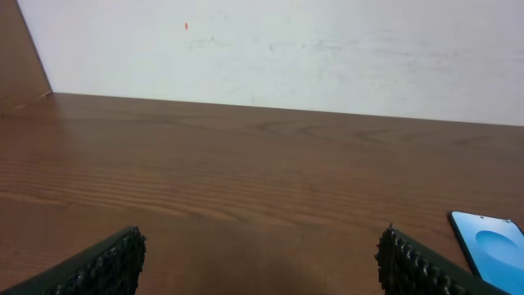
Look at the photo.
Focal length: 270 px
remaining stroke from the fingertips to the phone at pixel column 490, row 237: 0.160 metres.
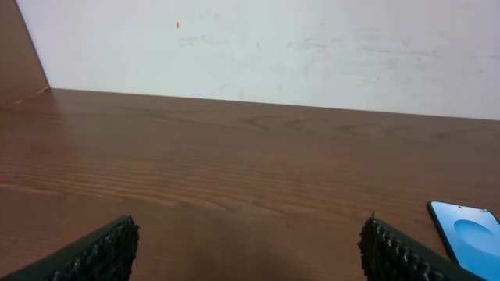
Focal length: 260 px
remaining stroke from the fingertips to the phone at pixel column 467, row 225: 0.160 metres.
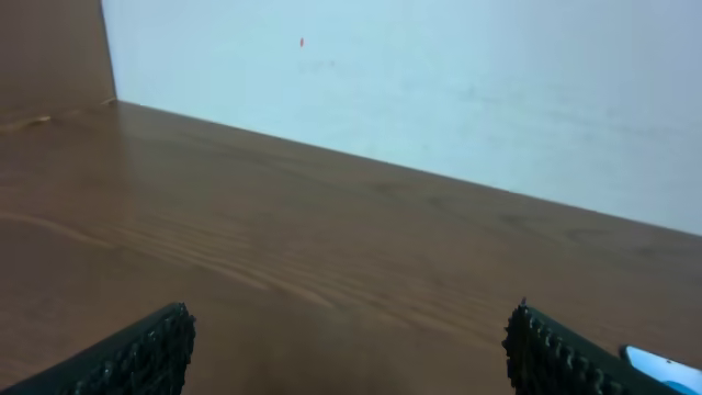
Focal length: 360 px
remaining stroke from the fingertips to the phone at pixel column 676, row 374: 0.140 metres.
